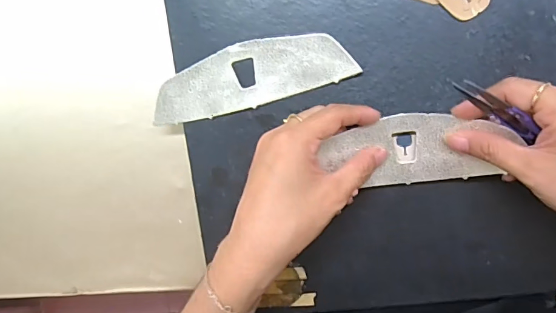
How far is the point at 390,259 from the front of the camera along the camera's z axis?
0.33 meters

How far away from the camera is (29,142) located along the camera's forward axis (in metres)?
0.39

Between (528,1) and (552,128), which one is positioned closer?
(552,128)

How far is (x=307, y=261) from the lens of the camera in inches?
13.34

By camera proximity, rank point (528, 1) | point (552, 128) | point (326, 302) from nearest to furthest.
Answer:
point (552, 128) → point (528, 1) → point (326, 302)

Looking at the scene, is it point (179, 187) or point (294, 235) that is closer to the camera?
point (294, 235)

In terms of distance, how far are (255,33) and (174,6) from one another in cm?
6.9

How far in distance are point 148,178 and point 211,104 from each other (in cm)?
9.9

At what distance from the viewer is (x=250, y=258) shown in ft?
0.86

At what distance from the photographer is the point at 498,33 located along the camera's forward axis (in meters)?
0.29

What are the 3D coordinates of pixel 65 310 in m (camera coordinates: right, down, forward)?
(-0.628, 0.452, 1.266)

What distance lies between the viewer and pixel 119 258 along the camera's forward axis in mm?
385

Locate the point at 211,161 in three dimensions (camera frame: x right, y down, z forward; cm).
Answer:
(-5.4, 0.4, 34.0)

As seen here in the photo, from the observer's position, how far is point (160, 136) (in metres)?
0.37

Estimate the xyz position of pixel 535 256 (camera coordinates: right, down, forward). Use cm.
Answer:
(19.1, 7.4, 30.7)

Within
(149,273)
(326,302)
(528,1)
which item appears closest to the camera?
(528,1)

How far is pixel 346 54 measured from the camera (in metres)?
0.31

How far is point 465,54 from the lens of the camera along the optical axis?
296mm

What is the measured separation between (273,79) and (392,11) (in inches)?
4.03

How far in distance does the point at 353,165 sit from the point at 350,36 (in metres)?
0.10

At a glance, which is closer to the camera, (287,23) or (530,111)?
(530,111)

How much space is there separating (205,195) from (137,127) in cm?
9.3

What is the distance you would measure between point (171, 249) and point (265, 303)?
0.10m
